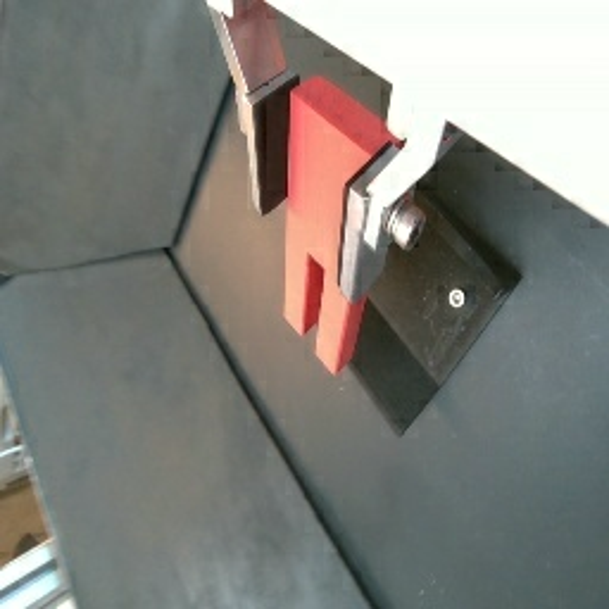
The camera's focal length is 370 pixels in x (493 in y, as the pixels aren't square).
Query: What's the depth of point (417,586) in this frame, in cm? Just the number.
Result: 29.2
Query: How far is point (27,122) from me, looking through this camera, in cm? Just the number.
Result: 38.3
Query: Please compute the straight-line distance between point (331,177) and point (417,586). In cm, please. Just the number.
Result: 27.3
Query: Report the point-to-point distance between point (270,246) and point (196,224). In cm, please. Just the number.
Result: 11.1
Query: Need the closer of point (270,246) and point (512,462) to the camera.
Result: point (512,462)
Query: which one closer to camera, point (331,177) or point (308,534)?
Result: point (331,177)
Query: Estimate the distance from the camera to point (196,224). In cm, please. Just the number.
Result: 42.0
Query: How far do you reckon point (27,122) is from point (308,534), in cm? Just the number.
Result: 41.8
